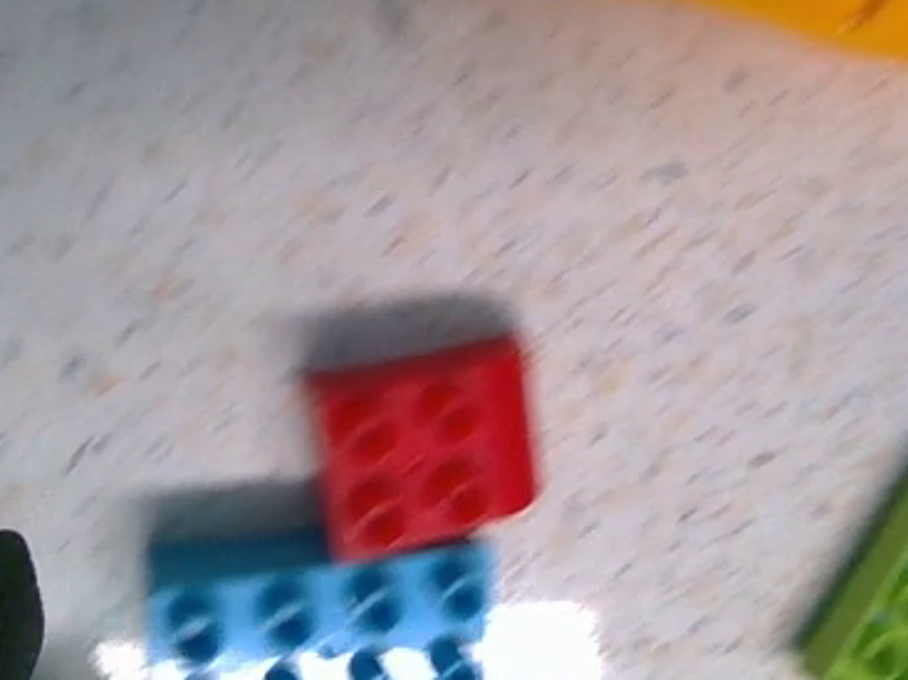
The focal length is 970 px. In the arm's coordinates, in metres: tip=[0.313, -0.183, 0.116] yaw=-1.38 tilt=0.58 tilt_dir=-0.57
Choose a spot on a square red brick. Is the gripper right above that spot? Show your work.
Square red brick: at (421, 441)
Going straight down, the gripper lands at: (279, 383)
Offset right in the picture ≈ 0.023 m
Offset up in the picture ≈ -0.009 m
Picture right, in the arm's axes = (cos(yaw), sin(yaw)) = (cos(-1.38), sin(-1.38)) = (0.190, -0.982)
Picture up, in the arm's axes = (-sin(yaw), cos(yaw)) = (0.982, 0.190)
Move = offset right × picture right + offset up × picture up = 0.023 × (0.190, -0.982) + (-0.009) × (0.982, 0.190) = (-0.004, -0.024) m
Goal = tip + move = (0.313, -0.183) + (-0.004, -0.024) = (0.309, -0.207) m
Length of the move = √((-0.004)² + (-0.024)²) = 0.024 m
Lined up (within 0.02 m)? 0.024 ≥ 0.02, so no
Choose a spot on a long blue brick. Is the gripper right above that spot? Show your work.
Long blue brick: at (315, 634)
Going straight down, the gripper lands at: (279, 383)
Offset right in the picture ≈ 0.001 m
Offset up in the picture ≈ -0.041 m
Picture right, in the arm's axes = (cos(yaw), sin(yaw)) = (cos(-1.38), sin(-1.38)) = (0.190, -0.982)
Picture up, in the arm's axes = (-sin(yaw), cos(yaw)) = (0.982, 0.190)
Move = offset right × picture right + offset up × picture up = 0.001 × (0.190, -0.982) + (-0.041) × (0.982, 0.190) = (-0.040, -0.009) m
Goal = tip + move = (0.313, -0.183) + (-0.040, -0.009) = (0.273, -0.192) m
Length of the move = √((-0.040)² + (-0.009)²) = 0.041 m
Lined up (within 0.02 m)? 0.041 ≥ 0.02, so no
